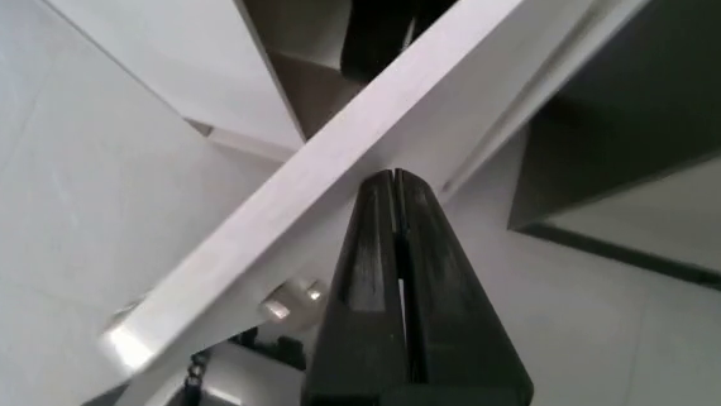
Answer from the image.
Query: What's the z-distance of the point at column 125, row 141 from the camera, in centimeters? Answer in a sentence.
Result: The point at column 125, row 141 is at a depth of 109.0 cm.
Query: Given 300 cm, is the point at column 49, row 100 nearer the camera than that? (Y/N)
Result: Y
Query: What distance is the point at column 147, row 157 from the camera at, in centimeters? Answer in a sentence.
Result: The z-distance from the camera to the point at column 147, row 157 is 107.9 cm.
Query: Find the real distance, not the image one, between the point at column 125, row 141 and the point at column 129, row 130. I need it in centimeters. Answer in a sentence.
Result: Taking depth into account, the point at column 125, row 141 and the point at column 129, row 130 are 2.9 cm apart.
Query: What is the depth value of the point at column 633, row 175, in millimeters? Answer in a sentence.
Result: The camera is separated from the point at column 633, row 175 by 500 mm.
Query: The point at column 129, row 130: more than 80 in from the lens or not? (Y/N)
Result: N
